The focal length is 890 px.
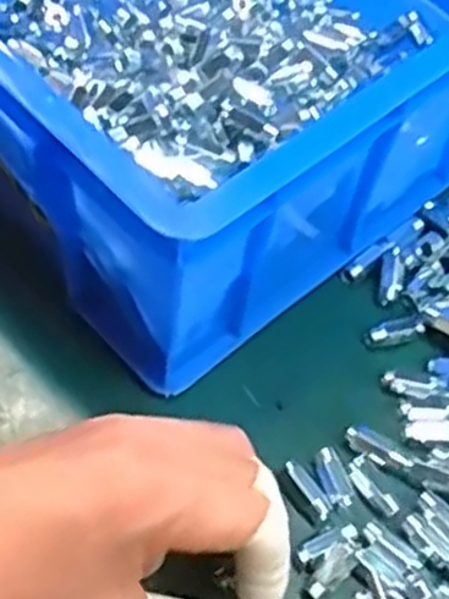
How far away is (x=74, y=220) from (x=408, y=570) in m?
0.203

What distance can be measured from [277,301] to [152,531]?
17.3cm

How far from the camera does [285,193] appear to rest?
1.103 ft

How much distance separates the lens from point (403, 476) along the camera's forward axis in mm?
390

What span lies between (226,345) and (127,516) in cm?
15.3

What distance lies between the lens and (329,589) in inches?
14.17

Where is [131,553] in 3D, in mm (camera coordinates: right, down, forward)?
(-29, 80, 279)

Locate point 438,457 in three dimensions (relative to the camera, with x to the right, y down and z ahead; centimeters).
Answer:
(9.4, 7.0, 39.5)

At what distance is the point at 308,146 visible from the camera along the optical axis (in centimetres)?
33.4

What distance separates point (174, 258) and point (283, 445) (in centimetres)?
12.7

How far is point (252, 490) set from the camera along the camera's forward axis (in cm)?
30.3

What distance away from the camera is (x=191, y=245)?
311 mm

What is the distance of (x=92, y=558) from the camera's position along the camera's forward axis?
0.275m

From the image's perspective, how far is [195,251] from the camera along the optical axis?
1.043ft

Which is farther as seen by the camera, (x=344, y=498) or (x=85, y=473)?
(x=344, y=498)

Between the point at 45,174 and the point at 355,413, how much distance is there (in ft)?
0.578

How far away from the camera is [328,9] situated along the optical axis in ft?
1.824

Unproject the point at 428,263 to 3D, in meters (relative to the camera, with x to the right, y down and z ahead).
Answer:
(0.103, -0.018, 0.455)

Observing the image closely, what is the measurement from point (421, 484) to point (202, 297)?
126 mm
